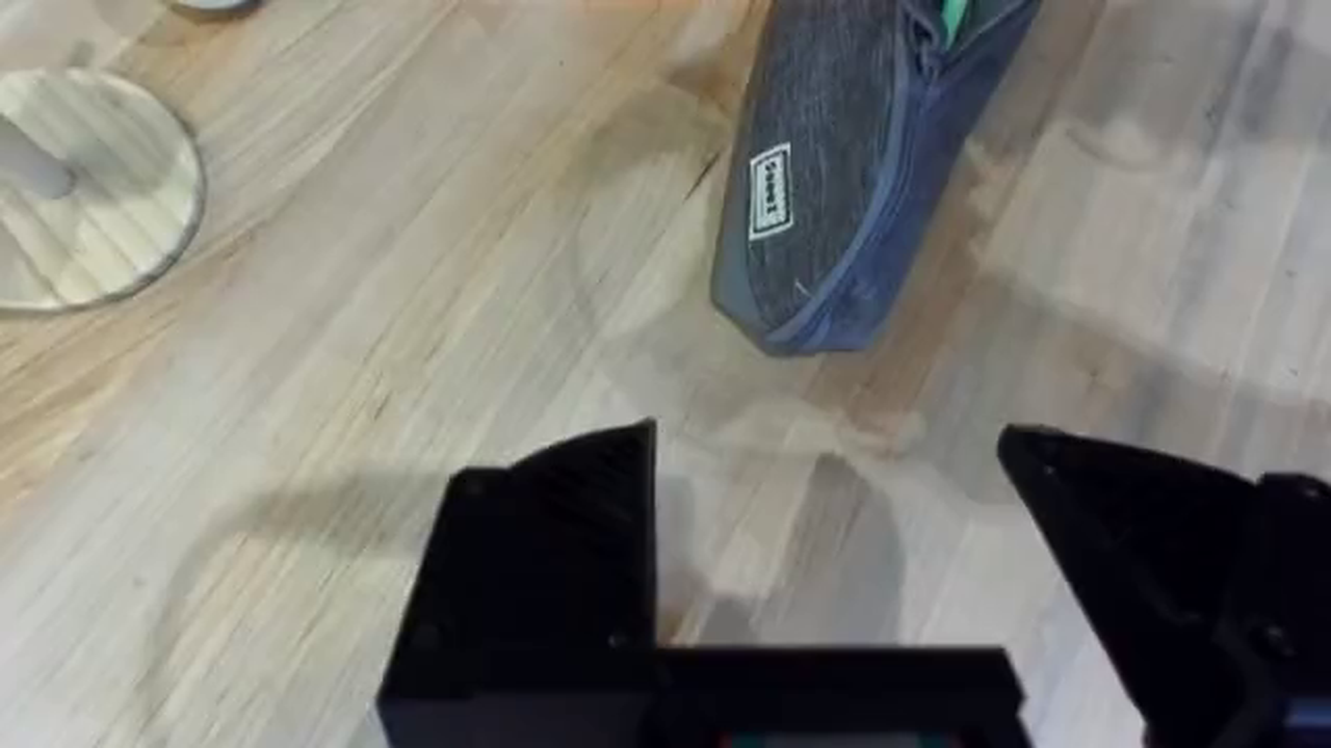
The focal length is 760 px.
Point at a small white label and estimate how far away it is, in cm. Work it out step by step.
Pixel: (768, 188)
Endpoints: (771, 148), (771, 235)
Apparent span = 235 - 148 = 87 px
Real span ~ 3.8 cm
Depth = focal length * real span / apparent span = 760 * 3.8 / 87 = 33.2 cm
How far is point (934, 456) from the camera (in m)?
0.340
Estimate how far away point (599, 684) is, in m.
0.107
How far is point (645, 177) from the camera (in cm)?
34.7
